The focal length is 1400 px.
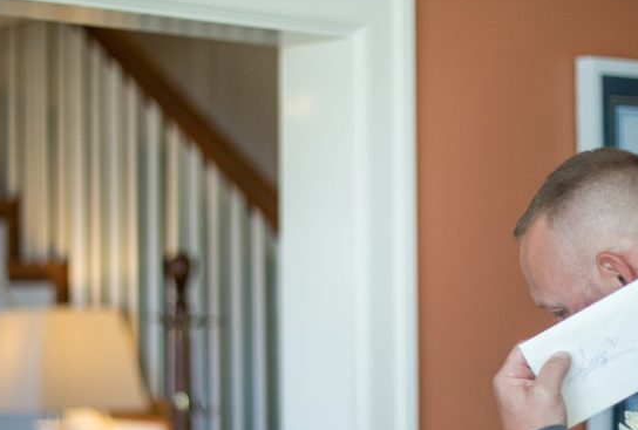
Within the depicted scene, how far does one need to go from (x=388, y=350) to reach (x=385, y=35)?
63 cm

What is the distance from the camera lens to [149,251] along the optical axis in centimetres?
484

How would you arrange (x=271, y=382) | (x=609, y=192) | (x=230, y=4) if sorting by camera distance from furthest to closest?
(x=271, y=382)
(x=230, y=4)
(x=609, y=192)

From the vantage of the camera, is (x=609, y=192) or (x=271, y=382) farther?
(x=271, y=382)

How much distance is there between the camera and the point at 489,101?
297cm

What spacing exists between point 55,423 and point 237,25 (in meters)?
2.49

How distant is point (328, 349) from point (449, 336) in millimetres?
258

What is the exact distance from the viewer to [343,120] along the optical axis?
2814 mm

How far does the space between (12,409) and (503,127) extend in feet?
7.41

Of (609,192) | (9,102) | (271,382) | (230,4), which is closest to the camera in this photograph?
(609,192)

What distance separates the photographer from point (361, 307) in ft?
9.09

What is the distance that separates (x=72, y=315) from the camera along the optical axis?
4.66m

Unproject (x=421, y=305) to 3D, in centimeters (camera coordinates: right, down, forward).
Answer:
(21, 18, 285)

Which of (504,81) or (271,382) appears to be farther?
(271,382)

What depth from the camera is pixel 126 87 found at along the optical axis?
4.94m

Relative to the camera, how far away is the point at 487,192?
2940 millimetres

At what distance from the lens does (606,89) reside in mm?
3091

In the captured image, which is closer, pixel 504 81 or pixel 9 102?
pixel 504 81

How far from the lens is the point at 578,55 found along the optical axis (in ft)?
10.2

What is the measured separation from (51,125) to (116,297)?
78 centimetres

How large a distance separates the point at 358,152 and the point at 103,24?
551 mm

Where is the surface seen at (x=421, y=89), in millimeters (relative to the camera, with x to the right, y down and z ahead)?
(210, -256, 2876)

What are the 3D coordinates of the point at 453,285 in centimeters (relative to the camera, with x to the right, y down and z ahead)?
(28, 15, 289)
